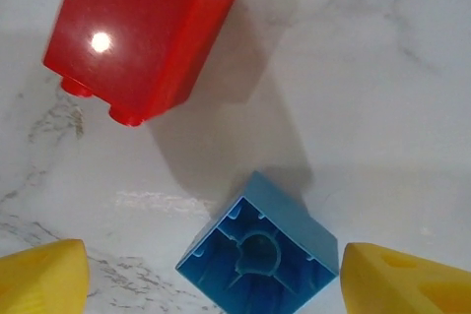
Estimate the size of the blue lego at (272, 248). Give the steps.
Physical size ≈ 3.7 cm
Endpoints: (221, 306), (306, 211)
Apparent size = √((306 - 221)² + (306 - 211)²) = 127 px
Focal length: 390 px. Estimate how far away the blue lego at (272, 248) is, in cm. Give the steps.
Distance = focal length · physical size / apparent size = 390 · 3.7 / 127 = 11.4 cm
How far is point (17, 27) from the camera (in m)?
0.14
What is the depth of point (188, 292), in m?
0.14
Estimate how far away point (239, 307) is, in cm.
10.9
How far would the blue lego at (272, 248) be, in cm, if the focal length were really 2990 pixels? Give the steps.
Distance = focal length · physical size / apparent size = 2990 · 3.7 / 127 = 87.1 cm
